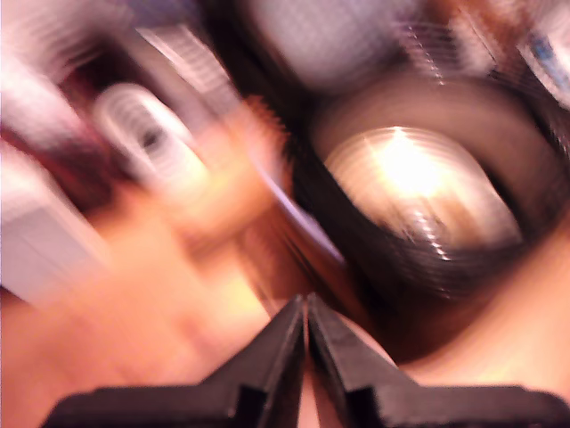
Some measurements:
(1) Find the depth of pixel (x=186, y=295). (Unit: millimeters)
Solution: 429 mm
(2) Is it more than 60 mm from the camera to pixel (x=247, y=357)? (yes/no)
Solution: yes
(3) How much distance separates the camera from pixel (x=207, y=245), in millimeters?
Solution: 464 mm
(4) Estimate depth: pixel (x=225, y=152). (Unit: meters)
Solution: 0.547 m
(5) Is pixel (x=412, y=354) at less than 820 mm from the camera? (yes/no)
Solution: yes
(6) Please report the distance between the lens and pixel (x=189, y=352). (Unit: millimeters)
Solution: 395 mm
